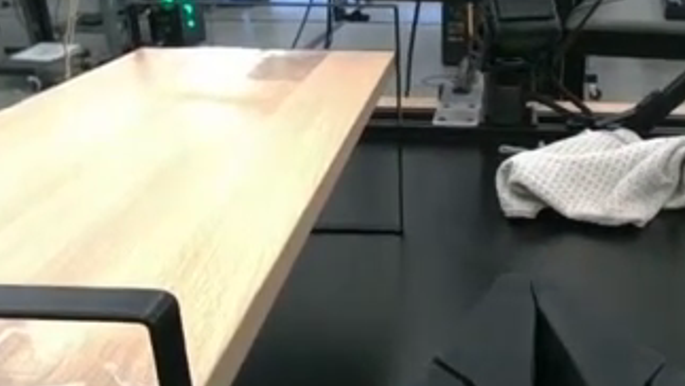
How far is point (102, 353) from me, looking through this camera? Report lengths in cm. 18.8
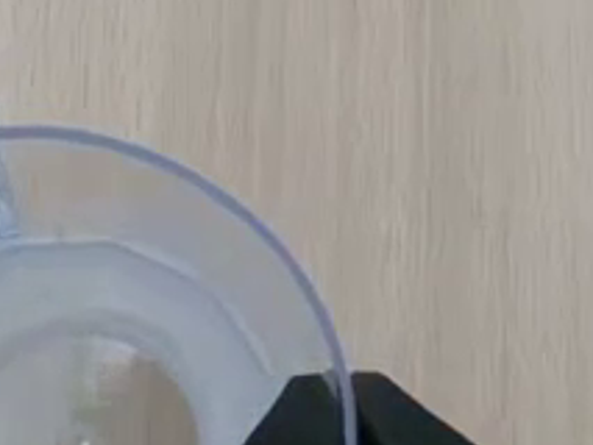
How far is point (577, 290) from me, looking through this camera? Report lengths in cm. 19.6
